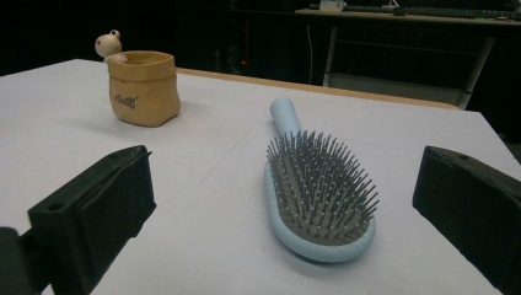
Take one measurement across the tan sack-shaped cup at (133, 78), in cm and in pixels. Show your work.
True span ≈ 8.0 cm
Edges: (109, 85), (174, 67)
Apparent span = √((174 - 109)² + (85 - 67)²) = 67 px
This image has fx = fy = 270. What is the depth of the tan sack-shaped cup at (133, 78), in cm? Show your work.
Depth = focal length × true span / apparent span = 270 × 8.0 / 67 = 32.2 cm
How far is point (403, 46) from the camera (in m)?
1.486
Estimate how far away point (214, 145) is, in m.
0.293
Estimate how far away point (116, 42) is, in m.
0.298
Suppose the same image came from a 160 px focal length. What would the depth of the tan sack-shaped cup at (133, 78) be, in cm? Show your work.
Depth = focal length × true span / apparent span = 160 × 8.0 / 67 = 19.1 cm
